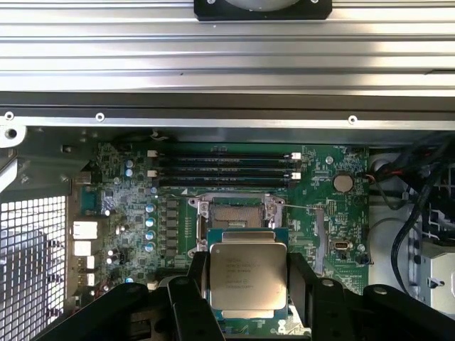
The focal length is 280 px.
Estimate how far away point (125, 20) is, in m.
0.334
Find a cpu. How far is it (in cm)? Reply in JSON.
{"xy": [247, 278], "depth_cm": 13.8}
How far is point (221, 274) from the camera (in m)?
0.139
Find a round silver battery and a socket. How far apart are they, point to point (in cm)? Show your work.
Round silver battery: at (343, 182), depth ~ 30.0 cm
Socket: at (239, 212), depth ~ 29.8 cm
Difference in the image plane ~ 11.6 cm
Depth difference = 30.0 - 29.8 = 0.2 cm
Straight-line distance = sqrt(difference in the image plane**2 + depth difference**2) = sqrt(11.6**2 + 0.2**2) = 11.6 cm
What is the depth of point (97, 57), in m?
0.332
